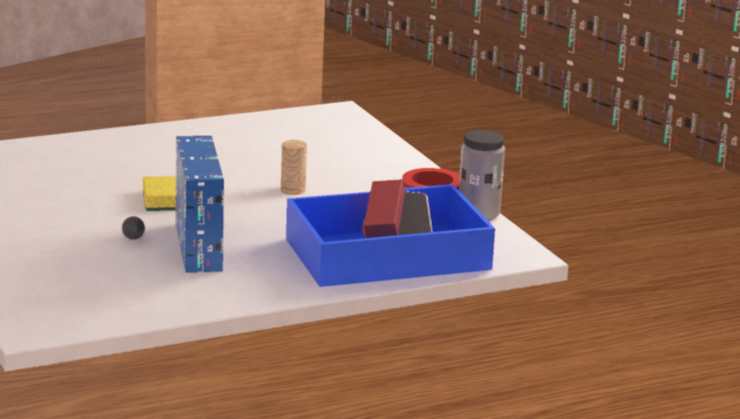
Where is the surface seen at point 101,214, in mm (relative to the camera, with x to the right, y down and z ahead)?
(-467, 8, 3280)

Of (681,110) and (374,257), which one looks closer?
(374,257)

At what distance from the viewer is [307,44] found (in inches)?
226.10

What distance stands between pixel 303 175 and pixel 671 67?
10.502 feet

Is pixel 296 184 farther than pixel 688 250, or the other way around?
pixel 688 250

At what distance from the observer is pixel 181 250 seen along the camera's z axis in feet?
10.256

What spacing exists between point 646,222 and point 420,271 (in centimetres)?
285.8

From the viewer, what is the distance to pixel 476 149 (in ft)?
10.738

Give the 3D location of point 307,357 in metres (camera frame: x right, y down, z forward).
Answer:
(-0.162, 0.384, 4.891)

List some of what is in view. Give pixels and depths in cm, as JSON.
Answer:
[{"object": "ball", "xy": [133, 228], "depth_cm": 316.0}, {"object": "cylinder", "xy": [293, 167], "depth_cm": 337.9}]

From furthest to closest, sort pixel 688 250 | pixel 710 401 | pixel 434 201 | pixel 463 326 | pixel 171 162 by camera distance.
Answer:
1. pixel 688 250
2. pixel 463 326
3. pixel 710 401
4. pixel 171 162
5. pixel 434 201

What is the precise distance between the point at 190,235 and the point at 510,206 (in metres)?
2.960

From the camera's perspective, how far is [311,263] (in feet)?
10.089

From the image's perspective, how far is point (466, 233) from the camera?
308.8cm

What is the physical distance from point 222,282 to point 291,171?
0.401 m

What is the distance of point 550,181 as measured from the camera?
6128mm

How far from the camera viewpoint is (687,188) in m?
6.115

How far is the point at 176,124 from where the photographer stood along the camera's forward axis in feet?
12.193
